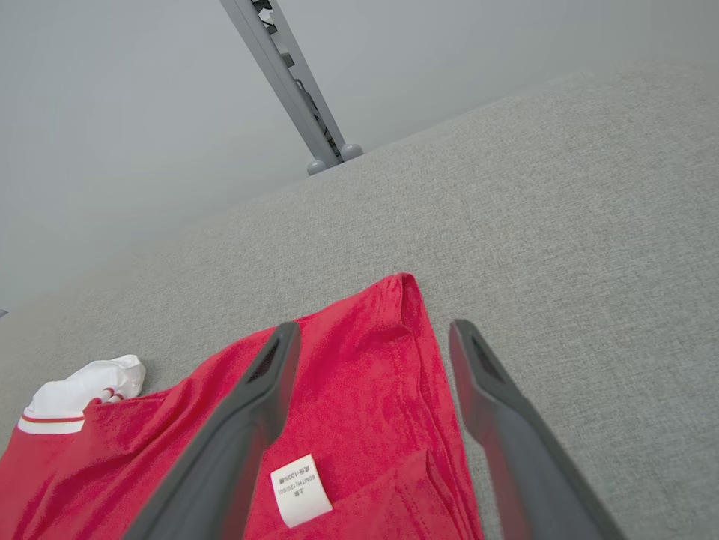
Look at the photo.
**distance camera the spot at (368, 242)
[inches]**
12.0

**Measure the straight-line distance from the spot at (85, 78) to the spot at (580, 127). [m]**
0.700

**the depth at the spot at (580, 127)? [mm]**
304

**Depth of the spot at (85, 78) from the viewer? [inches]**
23.5

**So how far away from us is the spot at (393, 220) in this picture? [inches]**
12.3

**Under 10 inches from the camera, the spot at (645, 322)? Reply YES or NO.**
YES

